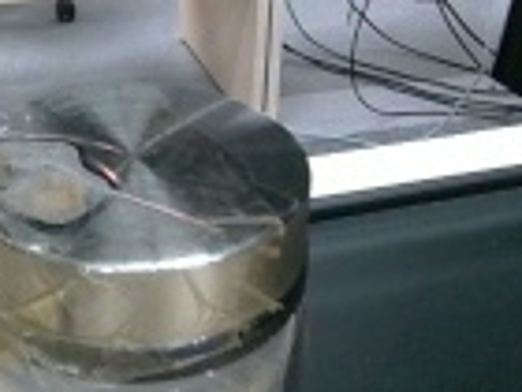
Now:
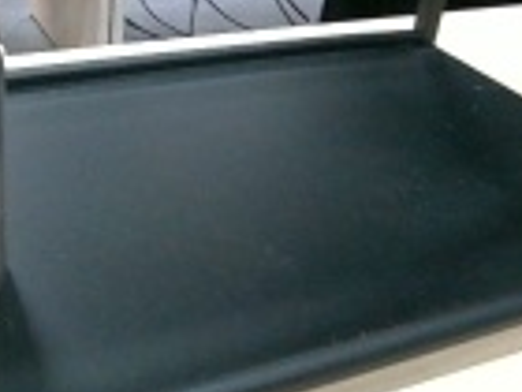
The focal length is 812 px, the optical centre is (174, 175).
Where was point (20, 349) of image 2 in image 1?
out of view
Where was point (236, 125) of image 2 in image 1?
out of view
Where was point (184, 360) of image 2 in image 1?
out of view
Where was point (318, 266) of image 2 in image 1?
out of view
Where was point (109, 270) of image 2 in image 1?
out of view
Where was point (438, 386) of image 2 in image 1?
out of view
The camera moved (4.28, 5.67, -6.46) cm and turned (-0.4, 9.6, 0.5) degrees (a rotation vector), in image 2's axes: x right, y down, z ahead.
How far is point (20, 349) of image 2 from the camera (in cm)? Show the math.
In image 1: out of view, so can't triangulate
Depth: about 22.0 cm
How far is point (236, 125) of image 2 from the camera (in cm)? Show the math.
In image 1: out of view, so can't triangulate
Depth: about 34.1 cm
